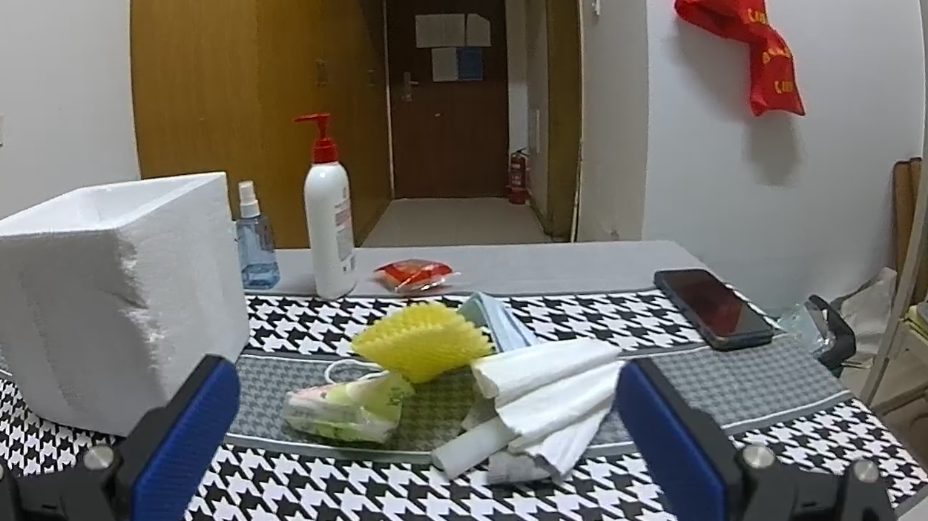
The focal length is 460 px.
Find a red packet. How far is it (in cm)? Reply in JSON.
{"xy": [414, 275], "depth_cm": 49.2}
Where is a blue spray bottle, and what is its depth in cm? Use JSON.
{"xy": [254, 244], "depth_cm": 52.1}
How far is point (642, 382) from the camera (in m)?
0.092
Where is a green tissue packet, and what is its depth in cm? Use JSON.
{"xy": [343, 410], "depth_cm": 26.7}
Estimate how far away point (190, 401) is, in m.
0.083
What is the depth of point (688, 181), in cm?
130.2
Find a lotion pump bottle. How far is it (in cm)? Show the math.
Position in the image: (327, 229)
Edges: (318, 113), (336, 298)
Span in the image = √((336 - 318)² + (298 - 113)²) = 186 px
True span ≈ 20.2 cm
Distance = focal length · true span / span in the image = 460 · 20.2 / 186 = 50.0 cm
